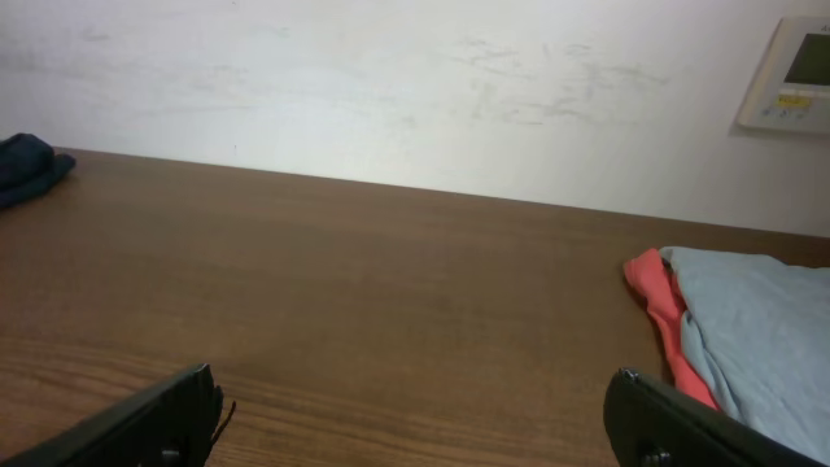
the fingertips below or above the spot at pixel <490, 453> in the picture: Above.
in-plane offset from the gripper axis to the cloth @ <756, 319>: Right: 0.293 metres; down: 0.144 metres.
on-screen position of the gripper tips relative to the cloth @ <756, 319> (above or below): Below.
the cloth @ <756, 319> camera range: 0.355 metres.
